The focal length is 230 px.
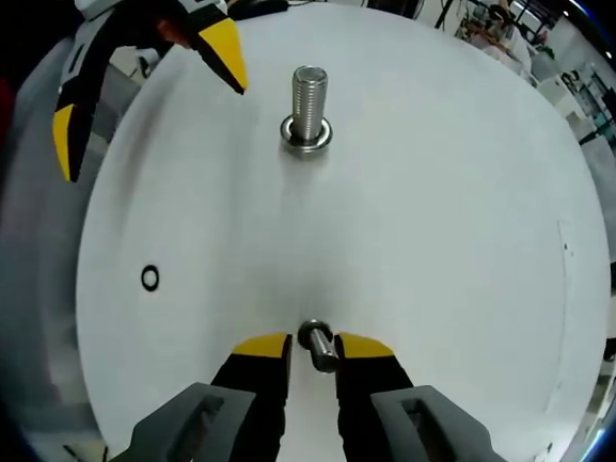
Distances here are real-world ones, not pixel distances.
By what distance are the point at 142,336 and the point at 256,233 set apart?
0.389 ft

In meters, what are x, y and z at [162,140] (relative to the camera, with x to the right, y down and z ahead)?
(-0.132, -0.084, 0.164)

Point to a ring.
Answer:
(151,279)

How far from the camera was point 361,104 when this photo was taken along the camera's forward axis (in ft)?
0.597

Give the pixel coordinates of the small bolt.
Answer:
(317, 346)

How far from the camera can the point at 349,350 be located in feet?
0.279

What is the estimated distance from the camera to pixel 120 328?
0.120 metres

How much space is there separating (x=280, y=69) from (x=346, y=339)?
243mm

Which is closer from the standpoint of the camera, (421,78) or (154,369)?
(154,369)

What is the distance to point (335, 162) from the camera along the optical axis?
162 mm

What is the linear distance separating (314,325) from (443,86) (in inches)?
11.91

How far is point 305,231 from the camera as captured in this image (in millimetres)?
147

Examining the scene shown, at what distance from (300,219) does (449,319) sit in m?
0.132

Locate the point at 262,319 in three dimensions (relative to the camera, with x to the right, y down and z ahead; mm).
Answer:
(-28, 55, 131)

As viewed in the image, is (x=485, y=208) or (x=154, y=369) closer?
(x=154, y=369)

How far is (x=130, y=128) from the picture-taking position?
0.556 feet

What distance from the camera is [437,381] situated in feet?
0.396

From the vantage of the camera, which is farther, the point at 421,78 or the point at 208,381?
the point at 421,78

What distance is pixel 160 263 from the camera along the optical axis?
0.136 m
